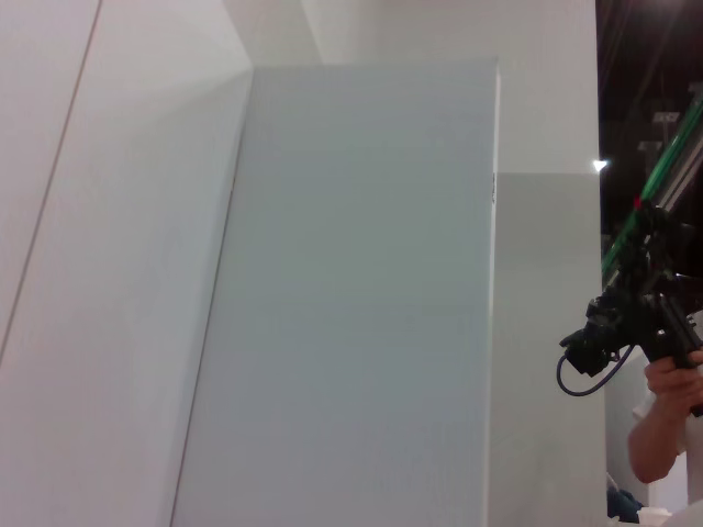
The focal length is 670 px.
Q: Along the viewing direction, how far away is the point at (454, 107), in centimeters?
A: 101.0 cm
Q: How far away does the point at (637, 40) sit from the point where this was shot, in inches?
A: 168.4 in
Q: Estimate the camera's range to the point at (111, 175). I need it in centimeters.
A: 70.0 cm
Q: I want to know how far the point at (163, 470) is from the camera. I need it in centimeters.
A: 84.3 cm
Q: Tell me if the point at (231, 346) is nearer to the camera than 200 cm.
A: Yes
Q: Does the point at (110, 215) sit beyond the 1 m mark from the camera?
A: No
